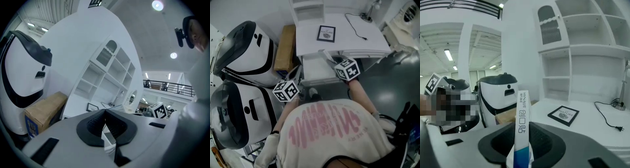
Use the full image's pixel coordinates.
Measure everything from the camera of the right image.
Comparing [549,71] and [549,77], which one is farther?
[549,71]

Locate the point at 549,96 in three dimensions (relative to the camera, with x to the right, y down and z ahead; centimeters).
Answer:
(30.4, 15.1, 74.8)

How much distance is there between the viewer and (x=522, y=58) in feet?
3.54

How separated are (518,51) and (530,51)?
27.5 centimetres

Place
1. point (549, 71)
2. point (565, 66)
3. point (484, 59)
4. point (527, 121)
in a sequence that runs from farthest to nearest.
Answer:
point (484, 59) > point (549, 71) > point (565, 66) > point (527, 121)

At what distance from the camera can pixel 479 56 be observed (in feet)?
10.46

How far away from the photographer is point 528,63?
3.299ft

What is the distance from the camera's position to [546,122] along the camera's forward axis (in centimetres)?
31.0

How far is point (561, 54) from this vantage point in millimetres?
562

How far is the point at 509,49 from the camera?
1.29m

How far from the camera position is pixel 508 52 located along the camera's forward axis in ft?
4.29

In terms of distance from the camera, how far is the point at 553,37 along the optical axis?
0.49 m

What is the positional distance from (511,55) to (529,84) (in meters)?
0.74

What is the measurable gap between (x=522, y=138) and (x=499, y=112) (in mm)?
712

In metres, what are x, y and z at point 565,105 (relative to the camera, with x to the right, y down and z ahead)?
(0.362, 0.182, 0.479)

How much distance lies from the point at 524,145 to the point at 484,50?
3754 millimetres

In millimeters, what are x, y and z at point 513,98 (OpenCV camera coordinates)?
(-163, 199, 837)

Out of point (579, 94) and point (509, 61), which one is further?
point (509, 61)

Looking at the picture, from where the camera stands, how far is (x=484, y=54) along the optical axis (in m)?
3.12

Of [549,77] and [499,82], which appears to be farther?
[499,82]

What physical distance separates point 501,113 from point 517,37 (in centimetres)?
133.3

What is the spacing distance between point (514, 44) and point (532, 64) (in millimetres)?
645

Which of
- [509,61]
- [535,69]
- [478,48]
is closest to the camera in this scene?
[535,69]
